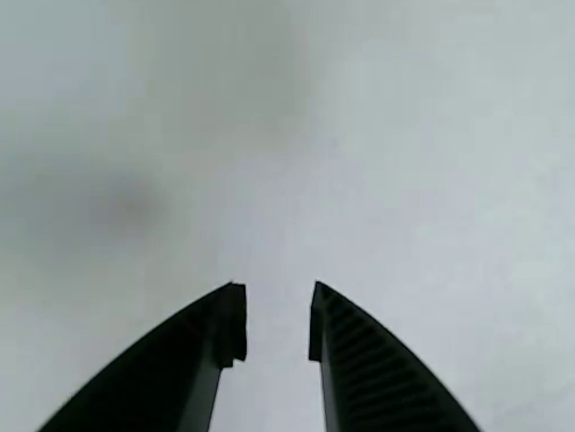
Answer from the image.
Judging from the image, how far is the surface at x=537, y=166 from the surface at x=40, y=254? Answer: The 3D distance between the surface at x=537, y=166 and the surface at x=40, y=254 comes to 17.4 centimeters.
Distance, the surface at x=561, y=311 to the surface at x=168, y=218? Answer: In the real scene, the surface at x=561, y=311 and the surface at x=168, y=218 are separated by 14.1 centimeters, point to point.
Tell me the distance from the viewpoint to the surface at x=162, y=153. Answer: The z-distance from the camera to the surface at x=162, y=153 is 17.5 centimeters.
